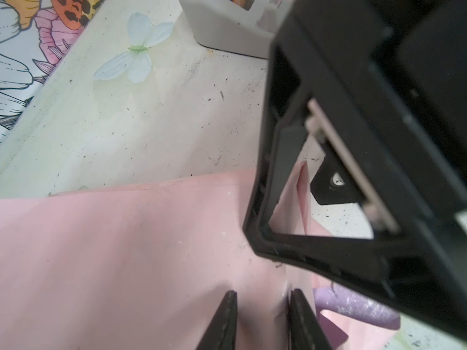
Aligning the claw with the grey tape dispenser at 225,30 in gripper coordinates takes 37 mm left and 120 mm up.
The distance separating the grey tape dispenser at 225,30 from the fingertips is 232 mm.
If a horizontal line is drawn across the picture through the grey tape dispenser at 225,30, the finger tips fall below it.
